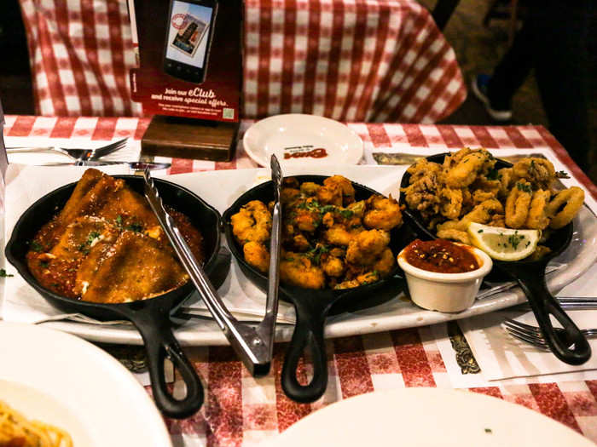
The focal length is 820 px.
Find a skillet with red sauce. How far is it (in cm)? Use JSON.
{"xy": [131, 310], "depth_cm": 63.3}
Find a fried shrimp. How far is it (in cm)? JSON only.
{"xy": [322, 235], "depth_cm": 73.7}
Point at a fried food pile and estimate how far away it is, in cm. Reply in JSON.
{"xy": [489, 195], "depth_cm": 76.7}
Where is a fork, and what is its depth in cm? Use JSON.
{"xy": [73, 151], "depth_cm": 88.7}
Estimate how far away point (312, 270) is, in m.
0.69
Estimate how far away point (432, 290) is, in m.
0.68
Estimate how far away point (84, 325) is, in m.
0.65
